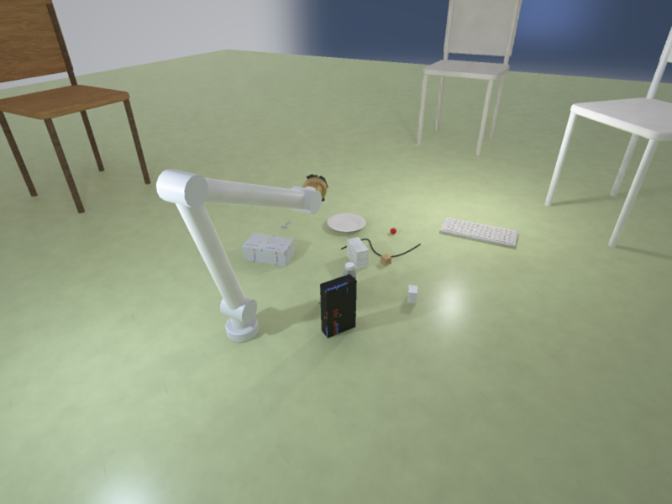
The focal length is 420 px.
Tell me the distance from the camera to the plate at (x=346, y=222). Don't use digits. one hundred eighty-seven centimetres
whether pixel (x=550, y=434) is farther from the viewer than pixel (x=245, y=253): no
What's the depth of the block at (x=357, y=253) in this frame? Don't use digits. one hundred fifty-three centimetres
